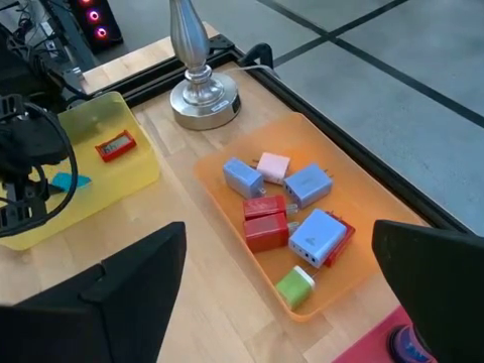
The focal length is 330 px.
| end effector lateral offset to the orange tray seen at (233, 218) | Left: 0.039 m. |
| the orange tray seen at (233, 218) forward separation from fingertips along the gripper's axis | 0.331 m. |
